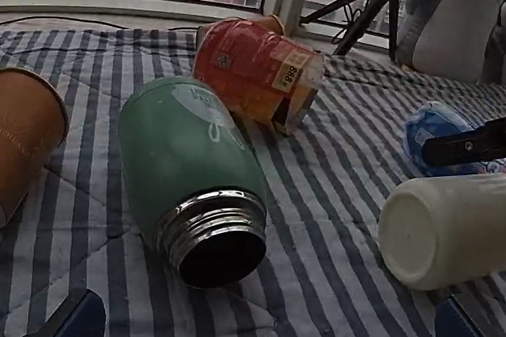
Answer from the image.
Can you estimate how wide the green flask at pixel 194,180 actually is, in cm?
7.4 cm
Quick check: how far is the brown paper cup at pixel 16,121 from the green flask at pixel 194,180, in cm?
12.0 cm
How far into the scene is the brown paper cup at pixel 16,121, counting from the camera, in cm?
20.3 cm
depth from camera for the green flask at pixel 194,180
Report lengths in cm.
19.4 cm
